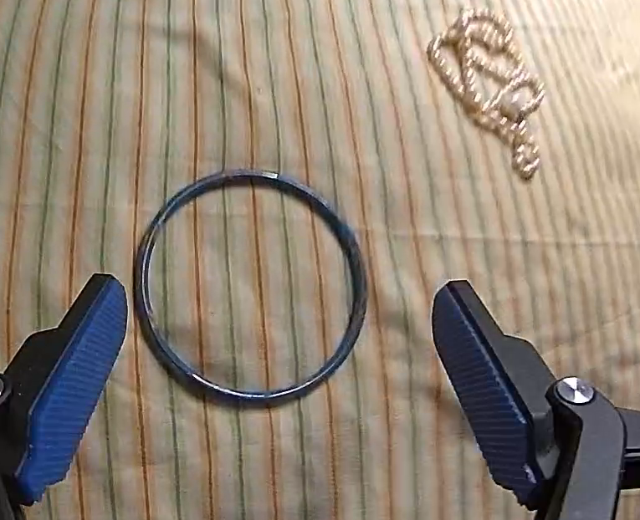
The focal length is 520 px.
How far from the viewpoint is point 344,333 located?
0.16 meters

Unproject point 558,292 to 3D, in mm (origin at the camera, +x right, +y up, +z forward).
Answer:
(92, -16, 186)

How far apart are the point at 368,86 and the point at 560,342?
0.12 meters

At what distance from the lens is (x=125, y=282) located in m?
0.14

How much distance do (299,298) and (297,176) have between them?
0.04 m

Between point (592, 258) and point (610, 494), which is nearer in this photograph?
point (610, 494)

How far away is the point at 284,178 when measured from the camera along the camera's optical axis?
16.0 cm

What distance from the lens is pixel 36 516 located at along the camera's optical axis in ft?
0.39

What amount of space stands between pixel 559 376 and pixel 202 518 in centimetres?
13.3

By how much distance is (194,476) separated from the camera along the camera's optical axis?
13.5 cm

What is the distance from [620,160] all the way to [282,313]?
0.18 m

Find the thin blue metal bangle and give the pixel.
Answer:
[252, 286]

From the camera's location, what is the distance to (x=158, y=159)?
0.15 m

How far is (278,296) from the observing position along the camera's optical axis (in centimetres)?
15.4

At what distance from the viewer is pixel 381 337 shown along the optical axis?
16.2cm

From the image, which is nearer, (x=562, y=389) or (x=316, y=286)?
(x=562, y=389)

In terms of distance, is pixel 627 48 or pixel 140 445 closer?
pixel 140 445

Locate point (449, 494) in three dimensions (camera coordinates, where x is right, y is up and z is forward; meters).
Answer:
(0.044, -0.081, 0.159)
